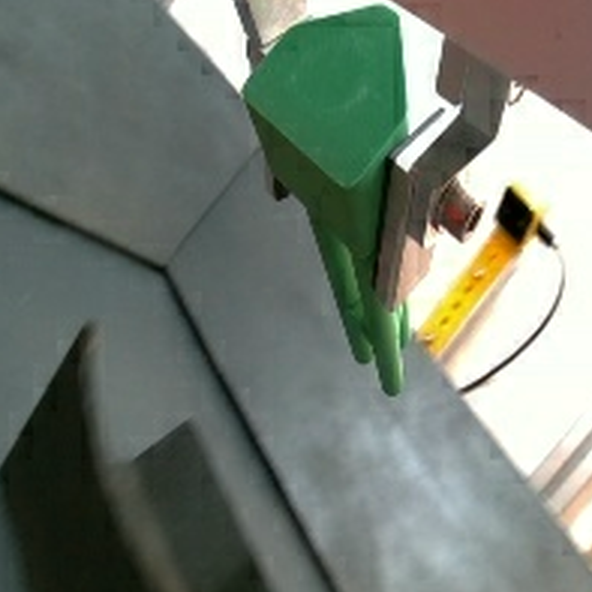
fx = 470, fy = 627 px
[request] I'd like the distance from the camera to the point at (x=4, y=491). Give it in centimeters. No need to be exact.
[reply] It's about 22 cm away.
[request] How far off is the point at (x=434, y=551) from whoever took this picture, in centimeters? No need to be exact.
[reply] Approximately 38 cm.
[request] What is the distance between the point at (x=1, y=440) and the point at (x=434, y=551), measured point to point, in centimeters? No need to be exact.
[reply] About 32 cm.
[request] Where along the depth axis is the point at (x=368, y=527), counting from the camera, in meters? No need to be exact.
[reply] Looks like 0.39 m.
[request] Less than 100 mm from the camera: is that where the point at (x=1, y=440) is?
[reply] Nope.
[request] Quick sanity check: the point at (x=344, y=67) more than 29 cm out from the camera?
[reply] Nope.
